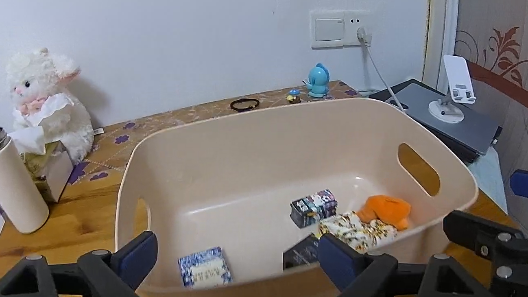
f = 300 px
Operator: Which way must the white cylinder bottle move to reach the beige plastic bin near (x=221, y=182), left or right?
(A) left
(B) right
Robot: B
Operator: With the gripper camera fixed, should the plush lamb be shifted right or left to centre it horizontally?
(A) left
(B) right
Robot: B
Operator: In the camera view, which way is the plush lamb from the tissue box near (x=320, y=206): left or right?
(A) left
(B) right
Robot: A
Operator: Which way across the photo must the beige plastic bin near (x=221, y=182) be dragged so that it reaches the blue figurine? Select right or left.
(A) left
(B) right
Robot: B
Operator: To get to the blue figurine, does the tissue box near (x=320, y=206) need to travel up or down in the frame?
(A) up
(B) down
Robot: A
